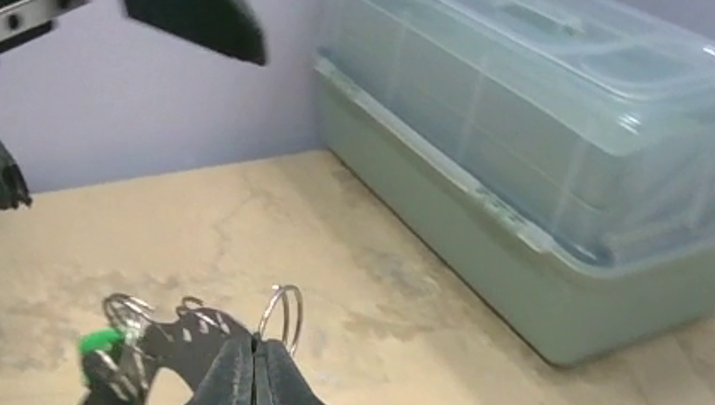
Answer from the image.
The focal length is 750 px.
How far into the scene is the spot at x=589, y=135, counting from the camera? About 50.6 cm
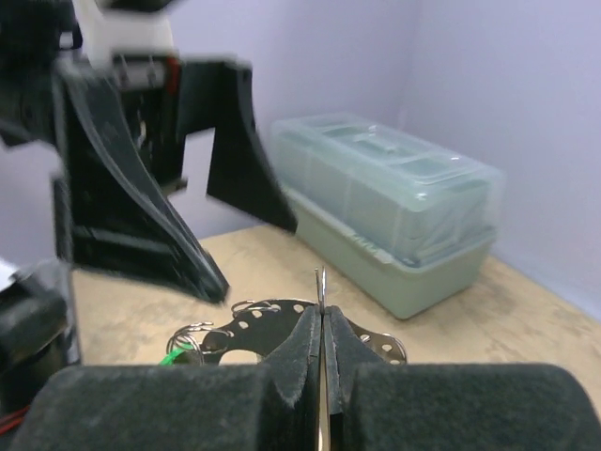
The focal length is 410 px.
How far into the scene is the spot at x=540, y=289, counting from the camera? About 68.3 cm
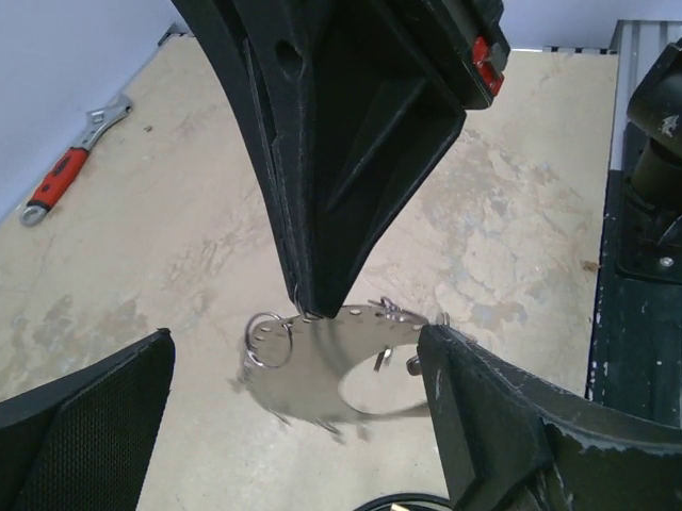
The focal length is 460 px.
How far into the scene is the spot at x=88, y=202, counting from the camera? About 58.7 cm
